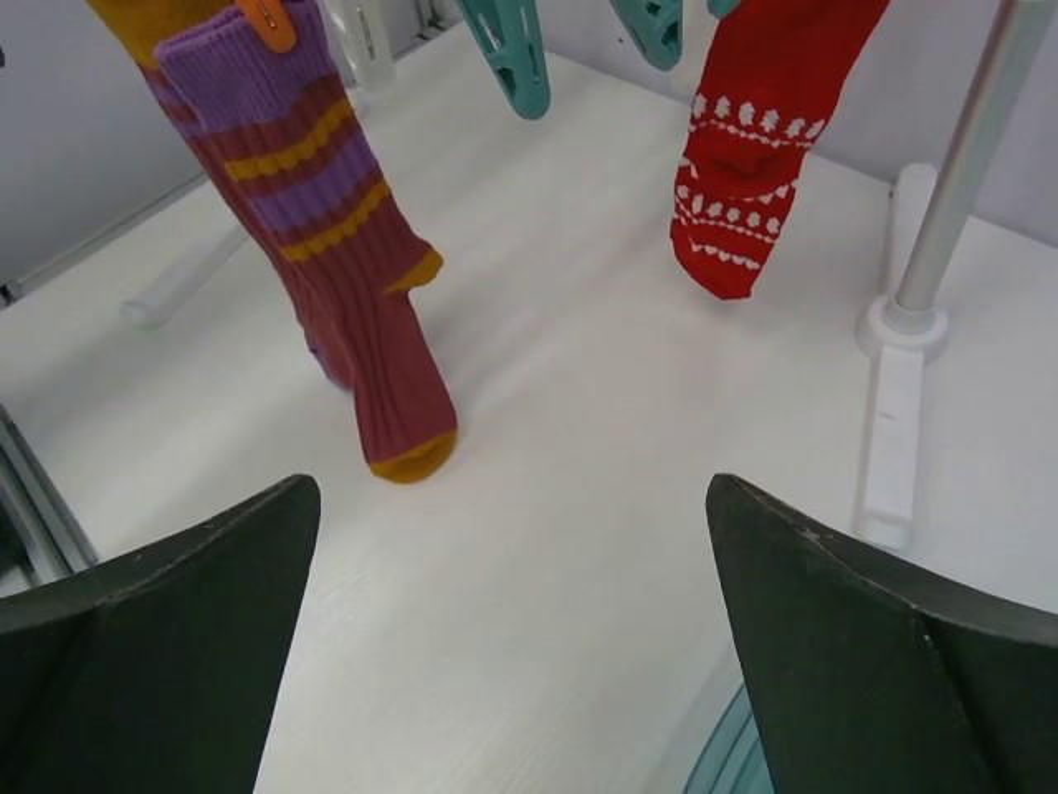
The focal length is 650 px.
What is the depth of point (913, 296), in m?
0.458
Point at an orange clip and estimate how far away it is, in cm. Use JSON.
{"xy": [266, 23], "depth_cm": 26.2}
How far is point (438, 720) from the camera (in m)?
0.390
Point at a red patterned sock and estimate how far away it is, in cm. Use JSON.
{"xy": [781, 62], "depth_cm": 33.9}
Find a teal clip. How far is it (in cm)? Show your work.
Location: (505, 25)
Endpoints: (488, 64), (541, 37)
Size in the image = sqrt((541 - 488)^2 + (64 - 37)^2) = 59 px
Actual size ≈ 2.1 cm
Distance = focal length * actual size / size in the image = 650 * 2.1 / 59 = 23.1 cm
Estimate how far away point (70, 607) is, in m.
0.073
